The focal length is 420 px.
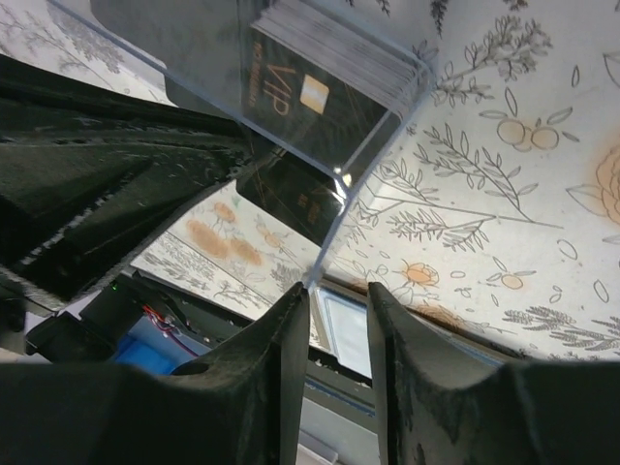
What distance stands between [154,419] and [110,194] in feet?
0.379

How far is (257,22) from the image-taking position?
149 mm

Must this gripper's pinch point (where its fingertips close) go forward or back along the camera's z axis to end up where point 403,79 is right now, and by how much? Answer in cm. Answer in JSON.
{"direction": "back", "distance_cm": 1.9}

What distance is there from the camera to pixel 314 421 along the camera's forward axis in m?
0.581

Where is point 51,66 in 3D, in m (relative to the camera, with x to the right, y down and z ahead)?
(-0.162, -0.104, 0.275)

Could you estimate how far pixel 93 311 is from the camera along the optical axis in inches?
21.66

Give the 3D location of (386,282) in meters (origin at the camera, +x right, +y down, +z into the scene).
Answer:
(0.044, 0.029, 0.238)

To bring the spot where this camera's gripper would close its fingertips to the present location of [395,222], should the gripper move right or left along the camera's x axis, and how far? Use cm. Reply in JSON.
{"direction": "right", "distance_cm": 3.1}

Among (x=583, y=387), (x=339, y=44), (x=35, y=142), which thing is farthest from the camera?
(x=339, y=44)

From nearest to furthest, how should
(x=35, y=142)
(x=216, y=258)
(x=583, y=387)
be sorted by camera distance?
1. (x=583, y=387)
2. (x=35, y=142)
3. (x=216, y=258)

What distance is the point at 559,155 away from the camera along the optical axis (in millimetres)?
129

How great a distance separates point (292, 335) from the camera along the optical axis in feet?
0.320

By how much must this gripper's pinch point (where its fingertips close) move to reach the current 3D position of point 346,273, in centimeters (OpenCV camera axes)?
(1.2, 0.5, 10.7)

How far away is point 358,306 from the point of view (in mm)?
253

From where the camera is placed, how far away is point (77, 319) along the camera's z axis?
1.783 ft

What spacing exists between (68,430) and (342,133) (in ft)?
0.344

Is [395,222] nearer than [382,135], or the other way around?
[382,135]

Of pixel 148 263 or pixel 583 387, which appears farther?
pixel 148 263

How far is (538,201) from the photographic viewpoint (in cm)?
14.6

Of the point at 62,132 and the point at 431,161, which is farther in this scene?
the point at 431,161

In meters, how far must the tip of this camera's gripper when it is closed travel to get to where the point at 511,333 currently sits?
0.115

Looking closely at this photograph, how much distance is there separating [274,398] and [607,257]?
0.137m

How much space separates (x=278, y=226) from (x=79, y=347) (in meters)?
0.388

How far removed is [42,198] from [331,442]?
59.6 cm

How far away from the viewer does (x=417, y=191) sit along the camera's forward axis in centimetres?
17.6

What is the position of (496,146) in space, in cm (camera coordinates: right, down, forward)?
(6.4, -3.0, 14.0)

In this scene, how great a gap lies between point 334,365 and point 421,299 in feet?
0.599
